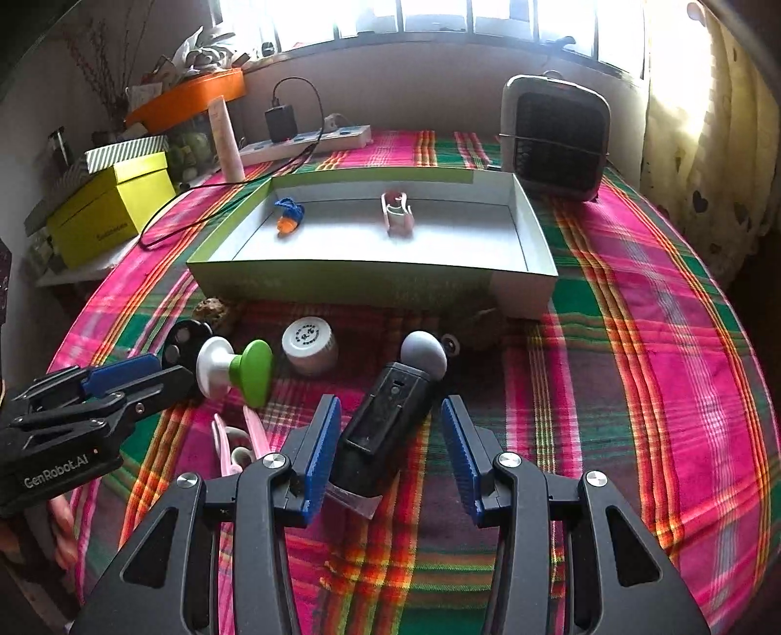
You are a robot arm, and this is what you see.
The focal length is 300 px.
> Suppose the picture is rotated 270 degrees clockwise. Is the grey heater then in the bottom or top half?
Top.
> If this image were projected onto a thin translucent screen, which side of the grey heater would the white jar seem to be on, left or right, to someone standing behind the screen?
Right.
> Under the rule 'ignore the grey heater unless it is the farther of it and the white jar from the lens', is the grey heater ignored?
No.
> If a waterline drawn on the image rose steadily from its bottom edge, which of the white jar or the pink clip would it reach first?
The white jar.
